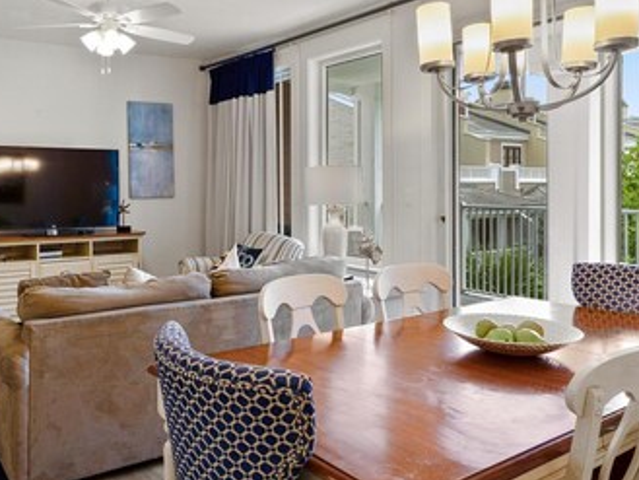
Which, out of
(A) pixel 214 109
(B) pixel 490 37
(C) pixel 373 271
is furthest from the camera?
(A) pixel 214 109

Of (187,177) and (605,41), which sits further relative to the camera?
(187,177)

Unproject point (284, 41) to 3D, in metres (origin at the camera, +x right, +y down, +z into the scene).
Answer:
(-0.31, -1.73, 4.96)

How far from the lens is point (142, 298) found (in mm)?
2412

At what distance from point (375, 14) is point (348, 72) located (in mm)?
723

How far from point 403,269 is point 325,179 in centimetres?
146

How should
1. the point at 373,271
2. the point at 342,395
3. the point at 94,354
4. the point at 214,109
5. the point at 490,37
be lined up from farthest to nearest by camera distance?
the point at 214,109, the point at 373,271, the point at 94,354, the point at 490,37, the point at 342,395

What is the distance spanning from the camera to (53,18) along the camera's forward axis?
4.11m

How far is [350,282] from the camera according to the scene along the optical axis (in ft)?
10.8

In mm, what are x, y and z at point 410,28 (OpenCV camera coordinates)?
(601, -1449, 4013)

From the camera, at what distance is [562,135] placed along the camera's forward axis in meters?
3.36

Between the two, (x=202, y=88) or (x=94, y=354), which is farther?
(x=202, y=88)

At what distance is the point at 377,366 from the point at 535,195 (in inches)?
91.4

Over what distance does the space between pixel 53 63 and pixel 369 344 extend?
14.4ft

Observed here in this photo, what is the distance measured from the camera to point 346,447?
120 centimetres

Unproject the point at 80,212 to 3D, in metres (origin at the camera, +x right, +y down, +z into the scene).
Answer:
(-2.16, -0.24, 4.97)

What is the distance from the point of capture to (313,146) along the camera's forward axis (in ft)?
16.1

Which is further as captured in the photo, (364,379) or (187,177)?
(187,177)

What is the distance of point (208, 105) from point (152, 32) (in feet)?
7.68

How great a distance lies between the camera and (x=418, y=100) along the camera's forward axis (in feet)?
13.1

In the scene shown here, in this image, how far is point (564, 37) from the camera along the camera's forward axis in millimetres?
1921

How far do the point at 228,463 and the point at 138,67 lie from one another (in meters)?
5.07

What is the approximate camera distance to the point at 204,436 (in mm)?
1153
